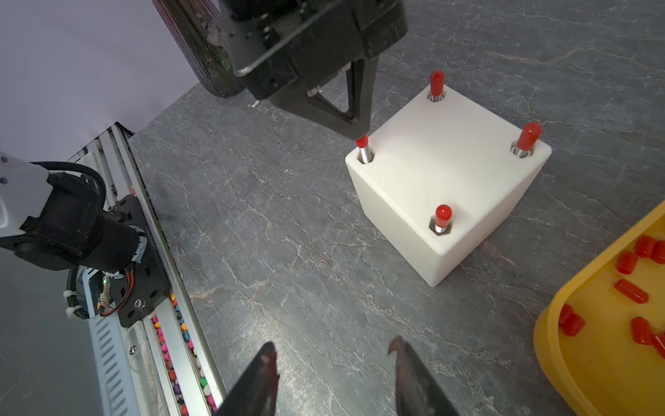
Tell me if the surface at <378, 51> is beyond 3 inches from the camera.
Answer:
Yes.
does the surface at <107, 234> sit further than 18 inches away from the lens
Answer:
No.
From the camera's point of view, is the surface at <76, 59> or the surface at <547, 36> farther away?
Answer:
The surface at <76, 59>.
